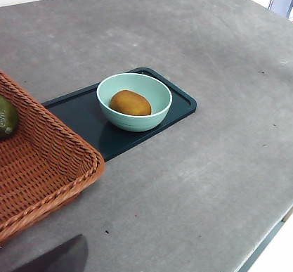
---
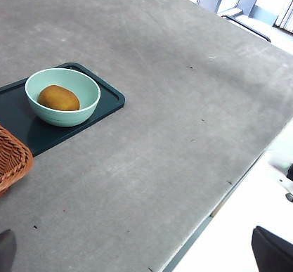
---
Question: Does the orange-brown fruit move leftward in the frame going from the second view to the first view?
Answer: No

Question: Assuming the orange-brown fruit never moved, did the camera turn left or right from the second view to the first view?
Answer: Left

